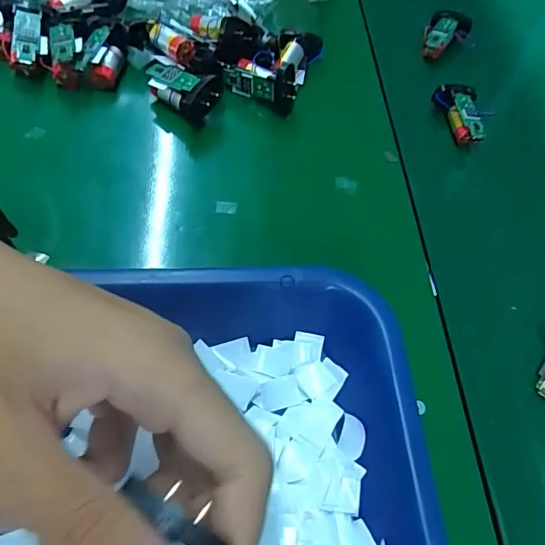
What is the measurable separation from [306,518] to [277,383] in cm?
6.1

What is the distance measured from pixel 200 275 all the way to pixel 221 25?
0.20 metres

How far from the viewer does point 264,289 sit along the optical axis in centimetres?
23.5

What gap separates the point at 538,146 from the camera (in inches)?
42.39

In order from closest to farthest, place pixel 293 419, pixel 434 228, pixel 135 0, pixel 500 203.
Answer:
pixel 293 419 < pixel 135 0 < pixel 434 228 < pixel 500 203

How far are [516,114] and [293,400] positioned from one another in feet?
3.31

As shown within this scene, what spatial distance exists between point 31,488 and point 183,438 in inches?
1.44

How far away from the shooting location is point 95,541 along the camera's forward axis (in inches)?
4.30

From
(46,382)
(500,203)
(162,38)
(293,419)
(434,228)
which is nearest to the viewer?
(46,382)

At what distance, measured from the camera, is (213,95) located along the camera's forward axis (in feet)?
1.00

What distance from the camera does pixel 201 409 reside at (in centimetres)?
12.6

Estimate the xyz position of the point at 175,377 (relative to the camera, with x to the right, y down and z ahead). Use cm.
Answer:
(-2.5, 2.7, 12.3)

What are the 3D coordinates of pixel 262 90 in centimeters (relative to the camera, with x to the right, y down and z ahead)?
(-0.7, -12.5, 32.5)

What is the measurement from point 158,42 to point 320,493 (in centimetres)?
29.3

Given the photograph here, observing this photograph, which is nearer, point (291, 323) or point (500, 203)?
point (291, 323)

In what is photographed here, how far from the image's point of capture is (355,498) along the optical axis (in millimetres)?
207

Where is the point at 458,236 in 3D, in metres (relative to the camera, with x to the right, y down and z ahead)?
(0.423, -0.082, 1.071)

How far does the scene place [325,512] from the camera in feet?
0.67

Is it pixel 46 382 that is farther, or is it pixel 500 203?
pixel 500 203

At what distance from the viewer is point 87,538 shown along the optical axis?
10.9cm

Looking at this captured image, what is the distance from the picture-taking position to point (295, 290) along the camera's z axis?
236 millimetres

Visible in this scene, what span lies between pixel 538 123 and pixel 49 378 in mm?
1162

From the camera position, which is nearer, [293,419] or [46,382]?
[46,382]
